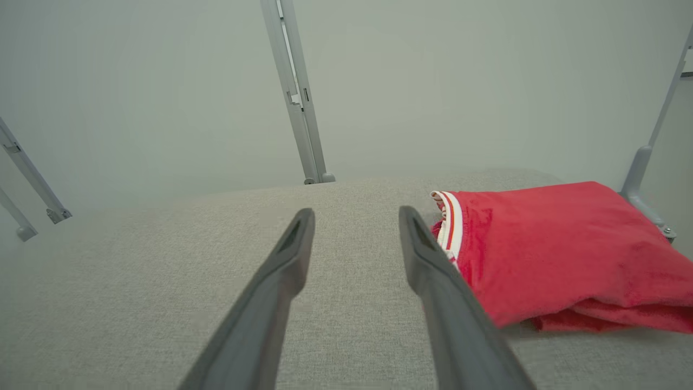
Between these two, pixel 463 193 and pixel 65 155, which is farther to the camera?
pixel 65 155

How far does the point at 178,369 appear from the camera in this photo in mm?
236

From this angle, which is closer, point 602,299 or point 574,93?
point 602,299

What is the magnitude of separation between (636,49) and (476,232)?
0.800 metres

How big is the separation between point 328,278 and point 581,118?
84.2 cm

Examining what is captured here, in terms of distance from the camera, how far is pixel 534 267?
0.215 metres

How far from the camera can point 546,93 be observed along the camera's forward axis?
68.8cm

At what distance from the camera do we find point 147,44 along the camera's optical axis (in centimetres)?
69.4

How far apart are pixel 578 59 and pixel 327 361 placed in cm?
87.3

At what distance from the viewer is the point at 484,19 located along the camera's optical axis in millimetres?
619

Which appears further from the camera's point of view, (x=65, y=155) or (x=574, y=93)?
(x=65, y=155)

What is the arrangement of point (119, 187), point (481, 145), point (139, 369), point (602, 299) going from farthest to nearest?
point (119, 187), point (481, 145), point (139, 369), point (602, 299)

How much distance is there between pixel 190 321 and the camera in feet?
0.901

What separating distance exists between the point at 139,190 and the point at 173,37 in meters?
0.546

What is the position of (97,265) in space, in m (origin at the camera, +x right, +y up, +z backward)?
(-0.365, -0.105, -0.382)

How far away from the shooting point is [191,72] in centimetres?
72.4

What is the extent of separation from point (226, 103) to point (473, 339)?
0.842m

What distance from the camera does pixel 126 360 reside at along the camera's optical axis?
248 millimetres

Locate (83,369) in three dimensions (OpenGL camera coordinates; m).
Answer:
(-0.256, -0.172, -0.246)

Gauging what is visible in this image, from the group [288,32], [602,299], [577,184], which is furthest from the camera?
[288,32]

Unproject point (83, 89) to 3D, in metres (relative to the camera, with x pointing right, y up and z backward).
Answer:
(-0.782, 0.314, -0.765)

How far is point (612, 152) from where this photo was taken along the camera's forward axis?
74.6cm

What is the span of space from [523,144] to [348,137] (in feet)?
1.661
